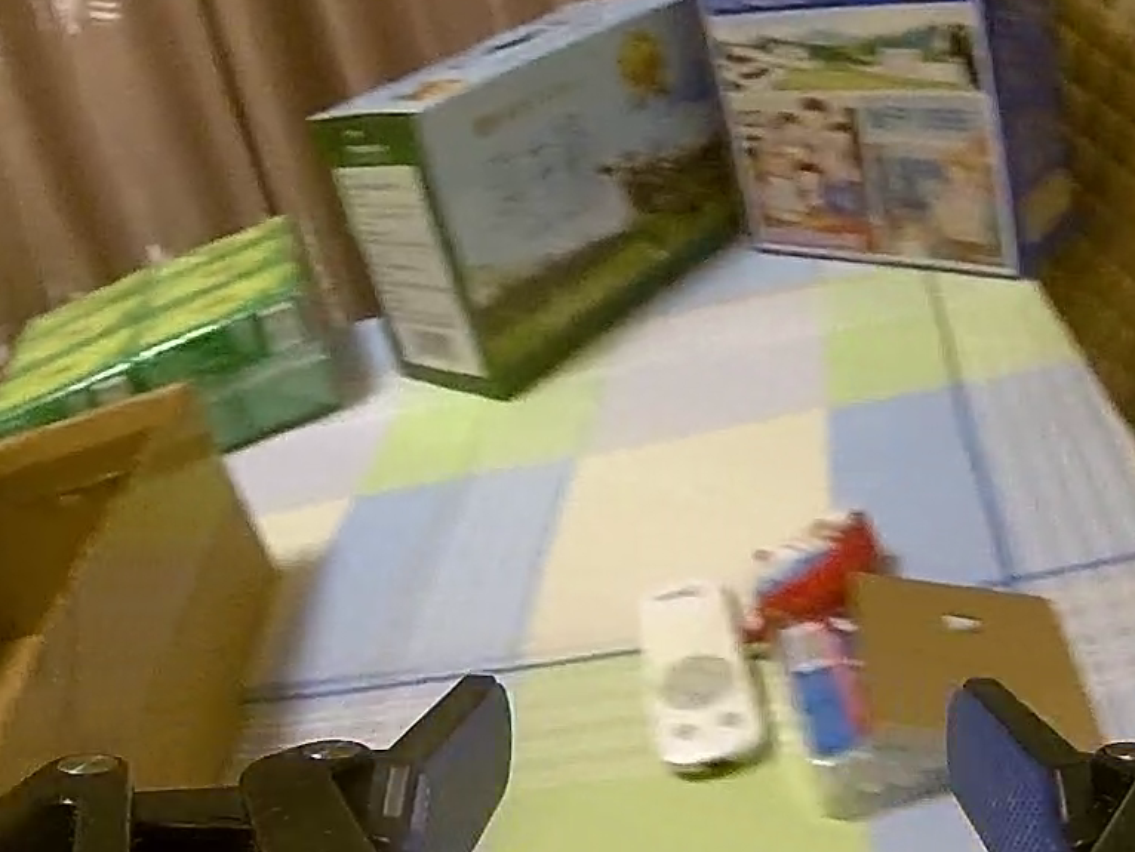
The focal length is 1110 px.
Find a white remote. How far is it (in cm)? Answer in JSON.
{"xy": [703, 695], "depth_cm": 43.0}
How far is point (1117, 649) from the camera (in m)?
0.416
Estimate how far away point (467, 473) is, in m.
0.650
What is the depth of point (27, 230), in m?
1.655
